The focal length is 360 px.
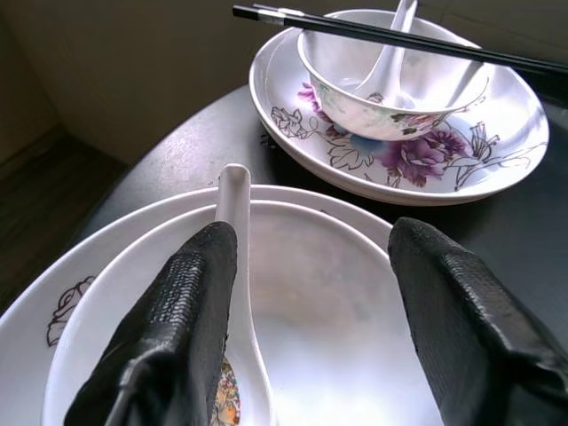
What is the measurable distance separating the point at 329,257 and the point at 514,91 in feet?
0.707

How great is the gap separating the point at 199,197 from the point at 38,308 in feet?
0.268

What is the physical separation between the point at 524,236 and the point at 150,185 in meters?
0.246

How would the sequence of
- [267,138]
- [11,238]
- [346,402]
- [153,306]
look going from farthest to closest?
[11,238] > [267,138] > [346,402] > [153,306]

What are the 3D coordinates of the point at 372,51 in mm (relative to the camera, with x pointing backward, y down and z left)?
(-283, -126, -71)

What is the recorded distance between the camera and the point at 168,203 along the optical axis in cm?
17.6

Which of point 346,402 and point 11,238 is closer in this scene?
point 346,402

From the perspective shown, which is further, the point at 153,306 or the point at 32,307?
the point at 32,307

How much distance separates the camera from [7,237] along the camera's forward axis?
936 mm

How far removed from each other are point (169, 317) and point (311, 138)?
214mm

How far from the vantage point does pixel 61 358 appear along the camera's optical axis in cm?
11.2

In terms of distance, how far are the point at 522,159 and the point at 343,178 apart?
12.4 centimetres

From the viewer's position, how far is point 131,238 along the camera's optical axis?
173 mm

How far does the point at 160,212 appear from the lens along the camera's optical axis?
17.6cm

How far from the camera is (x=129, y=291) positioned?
0.134 m

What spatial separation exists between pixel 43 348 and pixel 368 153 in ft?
0.708

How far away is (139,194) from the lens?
228mm

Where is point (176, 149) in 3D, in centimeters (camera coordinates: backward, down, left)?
(-25.6, -4.3, 7.7)

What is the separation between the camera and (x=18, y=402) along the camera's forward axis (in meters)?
0.138

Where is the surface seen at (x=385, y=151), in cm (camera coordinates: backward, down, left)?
(-25.6, -4.2, -7.3)

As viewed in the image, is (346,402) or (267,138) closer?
(346,402)

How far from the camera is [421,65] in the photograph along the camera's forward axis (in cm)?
27.4

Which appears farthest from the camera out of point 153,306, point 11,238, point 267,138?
point 11,238
